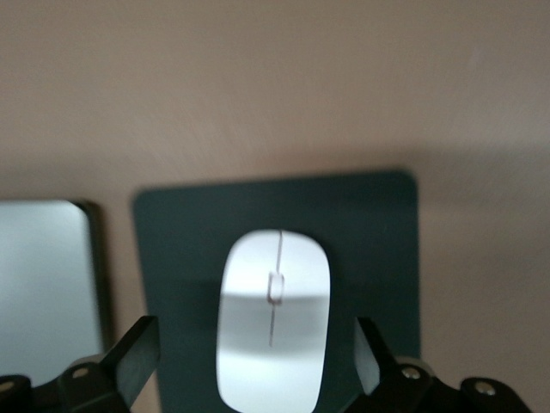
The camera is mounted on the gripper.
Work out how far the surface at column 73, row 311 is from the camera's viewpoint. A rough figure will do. 20 centimetres
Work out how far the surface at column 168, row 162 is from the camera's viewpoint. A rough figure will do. 19 centimetres
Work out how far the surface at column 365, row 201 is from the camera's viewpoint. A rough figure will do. 18 centimetres
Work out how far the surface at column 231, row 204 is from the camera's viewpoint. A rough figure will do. 19 centimetres
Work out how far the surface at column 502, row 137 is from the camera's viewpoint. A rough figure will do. 17 centimetres
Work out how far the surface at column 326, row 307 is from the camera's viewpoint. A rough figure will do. 17 centimetres
